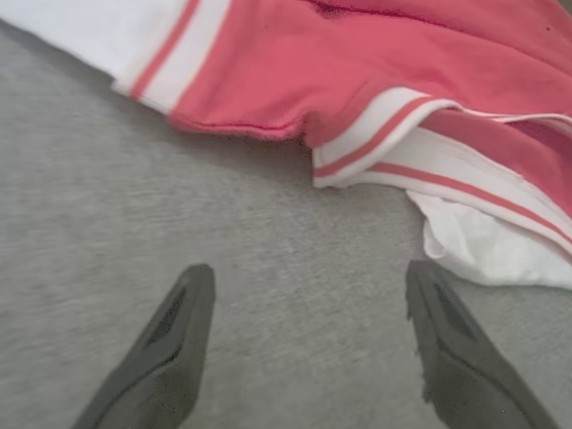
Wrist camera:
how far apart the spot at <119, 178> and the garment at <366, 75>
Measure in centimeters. About 8.5 centimeters.
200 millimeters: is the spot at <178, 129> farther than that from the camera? No.
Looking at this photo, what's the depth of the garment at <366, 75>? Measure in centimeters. About 16.2 centimeters.
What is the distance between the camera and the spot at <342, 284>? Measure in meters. About 0.135 meters.
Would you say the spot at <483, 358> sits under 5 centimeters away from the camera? No.
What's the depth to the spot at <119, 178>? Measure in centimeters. About 13.1 centimeters.
